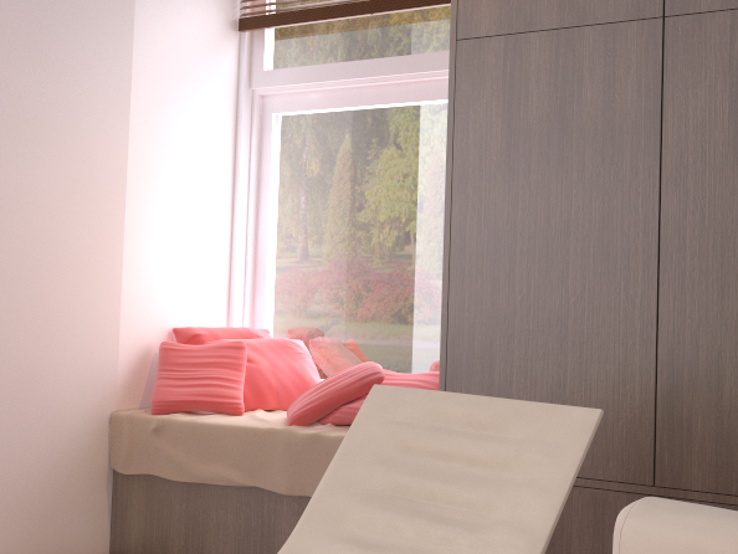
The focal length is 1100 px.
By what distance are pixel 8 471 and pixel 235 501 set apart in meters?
0.80

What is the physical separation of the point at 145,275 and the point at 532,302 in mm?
1727

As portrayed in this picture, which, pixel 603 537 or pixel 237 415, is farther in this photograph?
pixel 237 415

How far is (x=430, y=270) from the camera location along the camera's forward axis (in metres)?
4.31

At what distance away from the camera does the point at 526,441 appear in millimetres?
2343

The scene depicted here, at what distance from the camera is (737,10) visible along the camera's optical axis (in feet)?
9.63

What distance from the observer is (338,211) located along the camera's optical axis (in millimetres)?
4568

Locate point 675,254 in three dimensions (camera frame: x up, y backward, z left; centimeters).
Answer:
(6, -301, -85)

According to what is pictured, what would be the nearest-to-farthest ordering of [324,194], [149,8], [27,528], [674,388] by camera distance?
1. [674,388]
2. [27,528]
3. [149,8]
4. [324,194]

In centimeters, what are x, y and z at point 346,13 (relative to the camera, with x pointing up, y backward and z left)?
(106, -439, 9)

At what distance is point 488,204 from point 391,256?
1.10m

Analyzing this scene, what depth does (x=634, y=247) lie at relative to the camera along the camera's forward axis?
121 inches

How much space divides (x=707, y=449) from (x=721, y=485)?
0.10m

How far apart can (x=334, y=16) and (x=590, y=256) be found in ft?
5.85

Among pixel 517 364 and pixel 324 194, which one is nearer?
pixel 517 364

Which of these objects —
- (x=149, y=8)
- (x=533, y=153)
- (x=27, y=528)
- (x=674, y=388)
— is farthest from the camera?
(x=149, y=8)

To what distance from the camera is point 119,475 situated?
13.8 feet

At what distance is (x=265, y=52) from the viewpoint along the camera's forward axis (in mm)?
4731

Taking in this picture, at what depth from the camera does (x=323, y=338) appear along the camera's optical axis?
4587 mm

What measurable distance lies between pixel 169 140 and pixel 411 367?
1.31m

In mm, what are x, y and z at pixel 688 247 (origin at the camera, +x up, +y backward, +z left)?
(80, -2986, -882)

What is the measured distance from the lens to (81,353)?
13.5 feet

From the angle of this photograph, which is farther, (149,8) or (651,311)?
(149,8)
